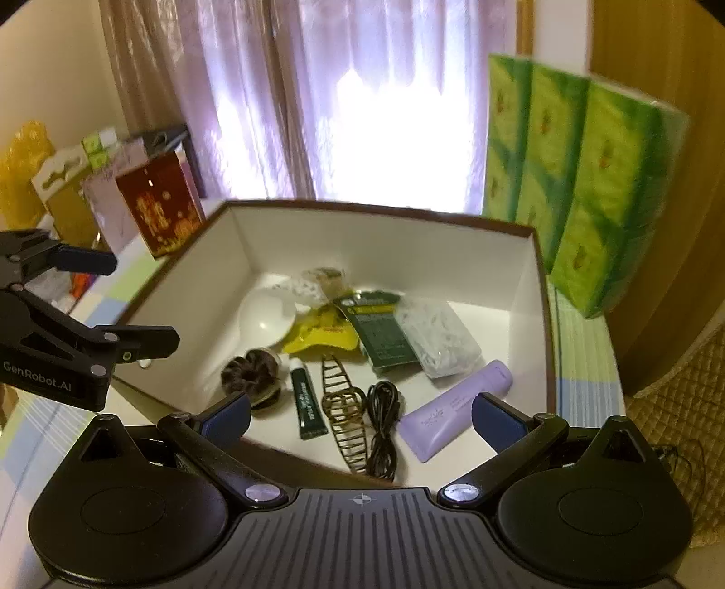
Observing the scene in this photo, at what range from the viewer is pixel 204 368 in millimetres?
351

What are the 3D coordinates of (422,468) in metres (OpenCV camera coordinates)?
(0.051, 0.131, 0.263)

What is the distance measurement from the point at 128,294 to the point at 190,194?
0.189m

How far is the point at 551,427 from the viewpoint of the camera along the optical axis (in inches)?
3.08

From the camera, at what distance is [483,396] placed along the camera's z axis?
123 mm

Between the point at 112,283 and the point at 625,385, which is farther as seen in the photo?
the point at 625,385

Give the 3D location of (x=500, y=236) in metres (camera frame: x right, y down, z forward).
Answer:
(0.133, -0.074, 0.299)

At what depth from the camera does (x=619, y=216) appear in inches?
9.96

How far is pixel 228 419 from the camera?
0.103 metres

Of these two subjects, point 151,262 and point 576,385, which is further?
point 151,262

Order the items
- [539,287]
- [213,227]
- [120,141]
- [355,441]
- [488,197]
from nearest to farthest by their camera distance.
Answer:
1. [539,287]
2. [355,441]
3. [213,227]
4. [488,197]
5. [120,141]

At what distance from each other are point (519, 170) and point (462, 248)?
0.167 metres

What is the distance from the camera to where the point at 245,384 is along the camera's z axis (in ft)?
0.965

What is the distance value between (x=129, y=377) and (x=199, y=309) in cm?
12.1

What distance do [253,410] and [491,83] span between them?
1.597ft

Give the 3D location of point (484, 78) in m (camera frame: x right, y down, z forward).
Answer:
(0.436, -0.837, 0.932)

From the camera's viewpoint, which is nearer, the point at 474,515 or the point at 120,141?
the point at 474,515

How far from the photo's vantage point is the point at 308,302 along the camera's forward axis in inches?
12.90

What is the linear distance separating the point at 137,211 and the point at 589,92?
60.5 cm

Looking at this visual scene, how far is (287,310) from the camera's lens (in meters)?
0.359

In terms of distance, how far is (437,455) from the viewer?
27.0cm

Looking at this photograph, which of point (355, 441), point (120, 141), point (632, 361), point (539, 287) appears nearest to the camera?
point (539, 287)

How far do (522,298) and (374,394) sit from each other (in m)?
0.172
